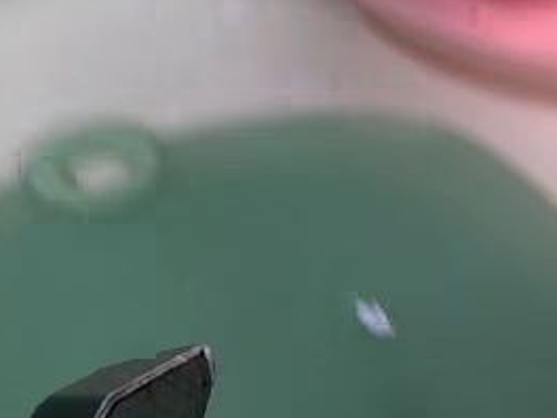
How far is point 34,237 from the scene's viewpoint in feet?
0.733

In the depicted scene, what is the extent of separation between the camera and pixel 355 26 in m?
0.290

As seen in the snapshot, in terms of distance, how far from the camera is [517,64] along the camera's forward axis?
0.860ft

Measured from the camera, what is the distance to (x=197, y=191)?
0.233 metres

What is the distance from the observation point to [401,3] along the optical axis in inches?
11.03

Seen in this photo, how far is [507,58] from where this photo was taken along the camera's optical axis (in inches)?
10.34

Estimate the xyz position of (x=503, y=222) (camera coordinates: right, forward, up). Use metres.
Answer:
(0.059, 0.216, -0.003)

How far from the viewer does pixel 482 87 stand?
0.861ft

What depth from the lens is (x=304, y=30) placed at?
0.290 metres

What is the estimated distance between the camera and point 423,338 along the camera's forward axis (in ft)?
0.624

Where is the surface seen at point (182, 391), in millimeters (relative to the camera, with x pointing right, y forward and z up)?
(-10, 92, -20)
